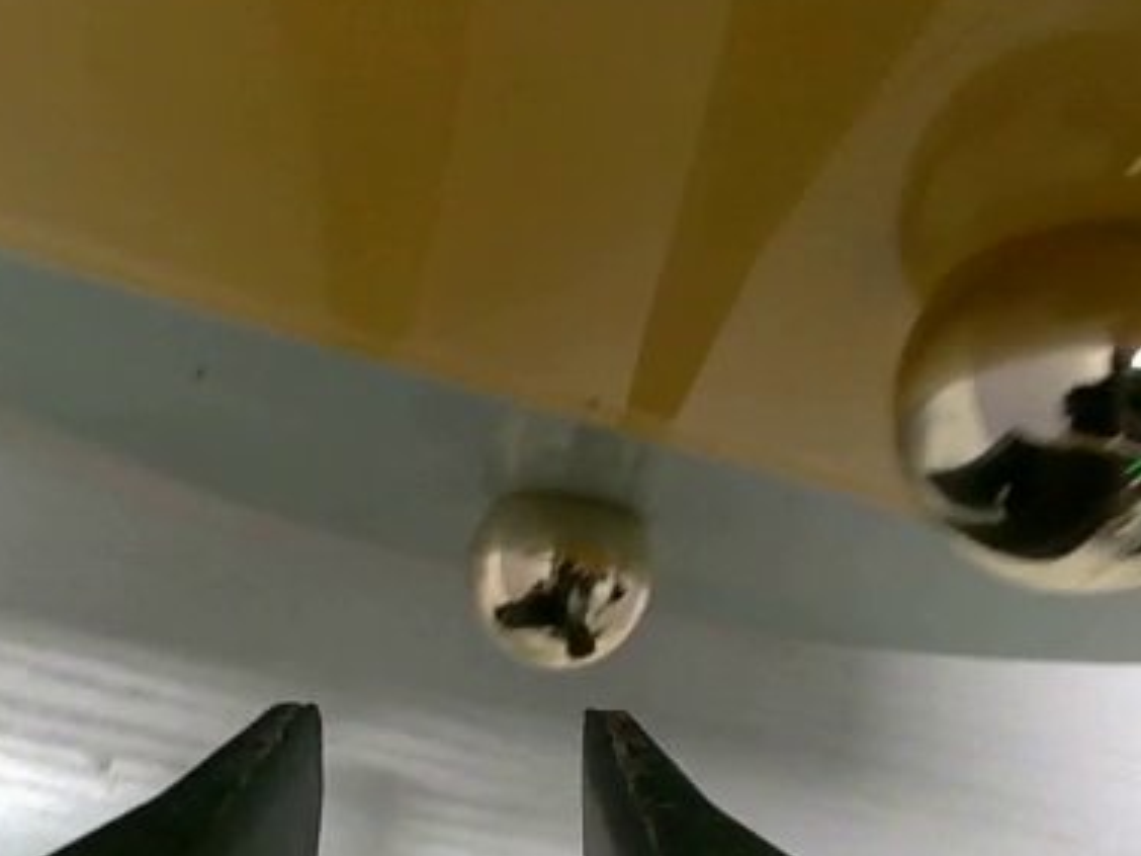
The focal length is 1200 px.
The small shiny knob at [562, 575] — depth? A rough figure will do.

~14 centimetres

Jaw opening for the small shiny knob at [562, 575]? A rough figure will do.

~2 centimetres

